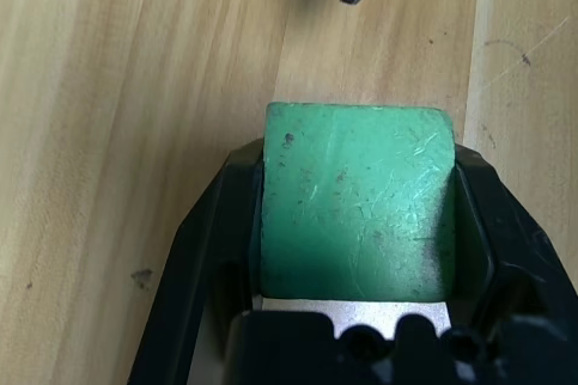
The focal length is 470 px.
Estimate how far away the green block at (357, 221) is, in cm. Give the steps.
Actual size ~ 3.9 cm
Opposite edges: (355, 301), (362, 106)
Size in the image = sqrt((362 - 355)**2 + (301 - 106)**2) = 195 px
Depth = focal length * actual size / size in the image = 470 * 3.9 / 195 = 9.4 cm
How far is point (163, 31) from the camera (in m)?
0.188
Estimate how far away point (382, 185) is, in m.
0.096
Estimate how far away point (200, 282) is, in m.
0.073
